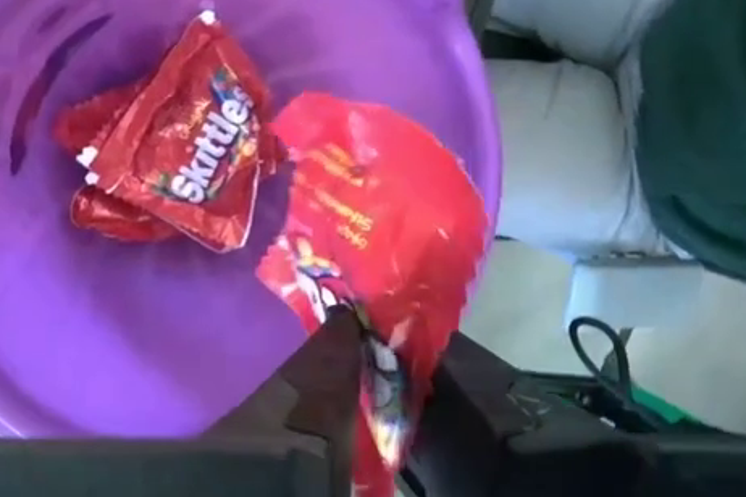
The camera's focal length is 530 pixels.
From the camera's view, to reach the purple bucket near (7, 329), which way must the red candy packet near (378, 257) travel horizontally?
Left
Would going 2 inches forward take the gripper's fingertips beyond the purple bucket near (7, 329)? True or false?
True
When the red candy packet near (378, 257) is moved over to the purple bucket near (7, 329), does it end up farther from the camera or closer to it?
Farther
